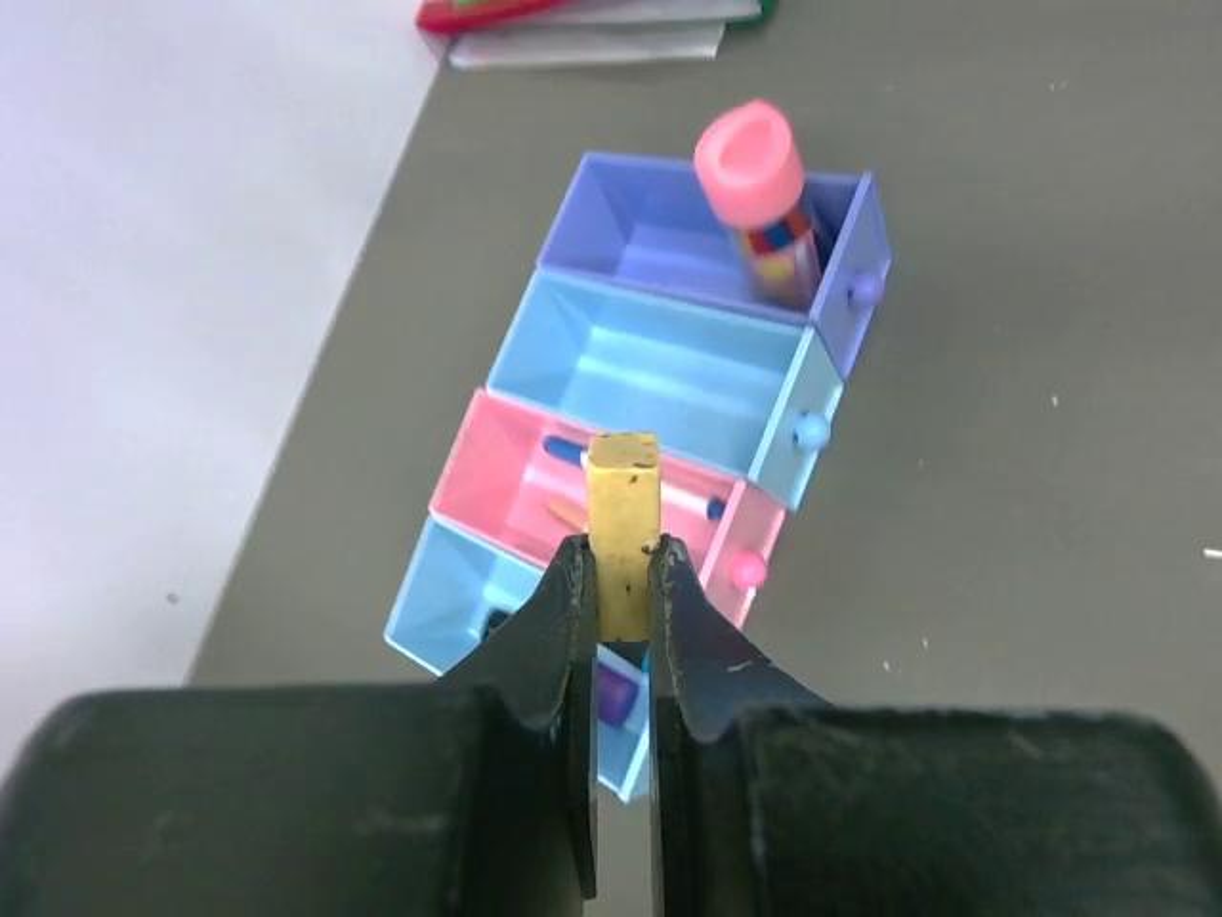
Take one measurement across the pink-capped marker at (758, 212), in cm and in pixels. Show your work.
True span ≈ 3.6 cm
Opposite edges: (724, 223), (804, 198)
Span in the image = √((804 - 724)² + (223 - 198)²) = 84 px
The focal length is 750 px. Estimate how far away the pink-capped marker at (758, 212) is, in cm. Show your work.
Depth = focal length × true span / span in the image = 750 × 3.6 / 84 = 32.1 cm
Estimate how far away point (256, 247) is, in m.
0.54
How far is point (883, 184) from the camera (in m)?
0.41
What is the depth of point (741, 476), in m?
0.33
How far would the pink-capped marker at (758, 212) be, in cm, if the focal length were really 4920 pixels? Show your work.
Depth = focal length × true span / span in the image = 4920 × 3.6 / 84 = 210.9 cm
